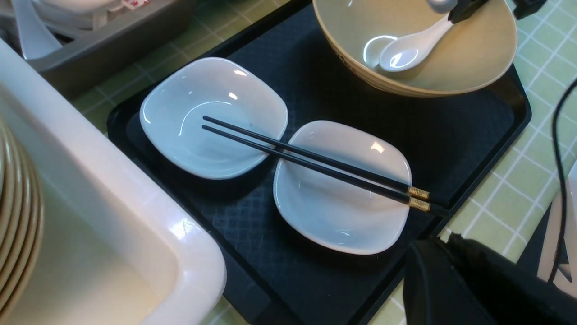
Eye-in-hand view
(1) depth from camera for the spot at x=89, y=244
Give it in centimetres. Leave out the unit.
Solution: 34.6
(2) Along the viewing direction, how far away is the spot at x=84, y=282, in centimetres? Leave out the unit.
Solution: 33.2
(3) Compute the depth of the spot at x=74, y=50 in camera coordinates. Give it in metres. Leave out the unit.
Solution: 0.340
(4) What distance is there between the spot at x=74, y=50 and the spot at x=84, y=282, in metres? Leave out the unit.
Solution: 0.191
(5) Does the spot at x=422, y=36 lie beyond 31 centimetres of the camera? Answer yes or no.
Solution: Yes.
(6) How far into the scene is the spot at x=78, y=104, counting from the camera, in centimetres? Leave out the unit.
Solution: 41.6
